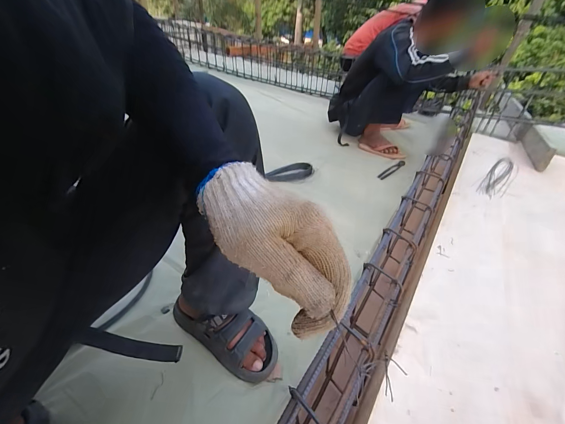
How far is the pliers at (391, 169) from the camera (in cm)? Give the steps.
Opposite edges: (378, 178), (405, 161)
Physical size parallel to the image plane ≈ 15.2 cm
Apparent size = √((405 - 378)² + (178 - 161)²) = 32 px
Focal length ≈ 280 px
Depth = focal length · physical size / apparent size = 280 · 15.2 / 32 = 133.0 cm
